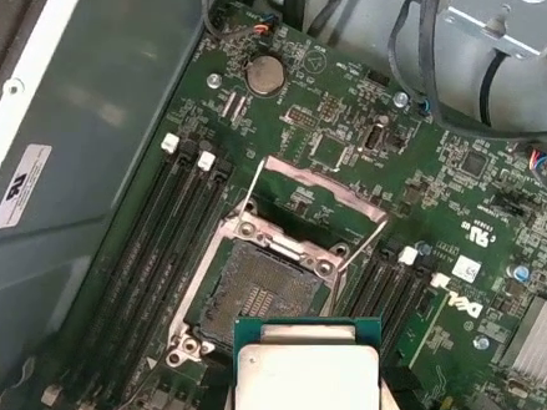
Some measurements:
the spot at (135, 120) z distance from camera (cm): 23.7
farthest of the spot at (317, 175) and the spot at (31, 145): spot at (317, 175)
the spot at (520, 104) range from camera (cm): 28.1
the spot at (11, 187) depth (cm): 15.5
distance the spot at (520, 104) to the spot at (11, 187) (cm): 26.3
